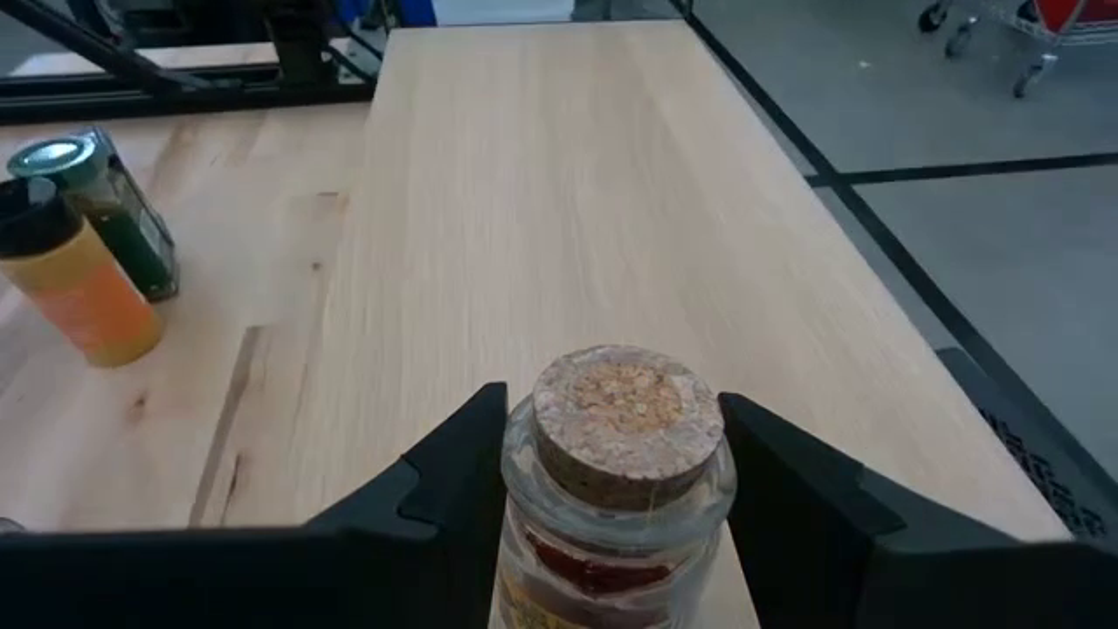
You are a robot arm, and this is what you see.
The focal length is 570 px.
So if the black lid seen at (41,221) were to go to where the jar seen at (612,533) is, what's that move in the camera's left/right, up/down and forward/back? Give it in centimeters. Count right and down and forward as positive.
28.0, 8.2, -21.4
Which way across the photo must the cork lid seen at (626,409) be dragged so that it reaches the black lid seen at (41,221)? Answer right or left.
left
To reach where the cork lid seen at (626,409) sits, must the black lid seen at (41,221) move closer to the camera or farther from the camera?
closer
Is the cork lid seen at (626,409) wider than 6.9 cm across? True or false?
false
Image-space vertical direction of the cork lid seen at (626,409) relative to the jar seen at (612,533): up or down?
up
